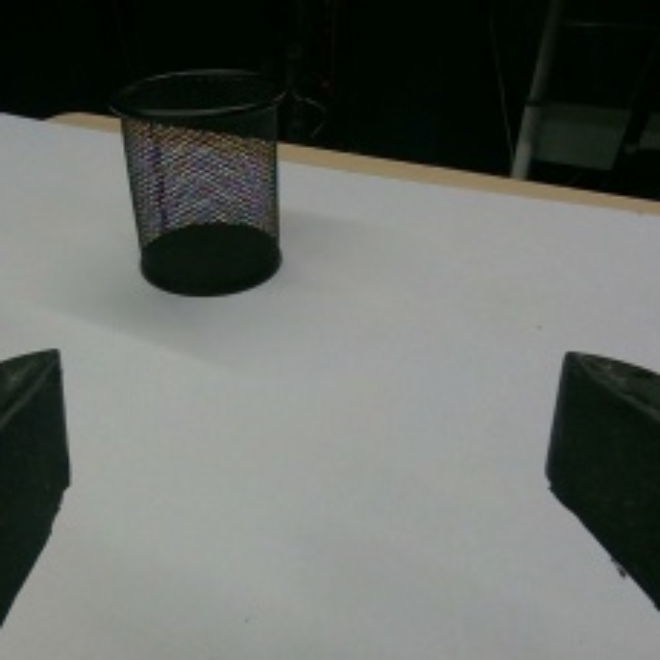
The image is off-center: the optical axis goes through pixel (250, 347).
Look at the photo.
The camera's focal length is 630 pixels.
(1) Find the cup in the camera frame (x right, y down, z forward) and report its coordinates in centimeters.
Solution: -2.3, -10.4, 28.2
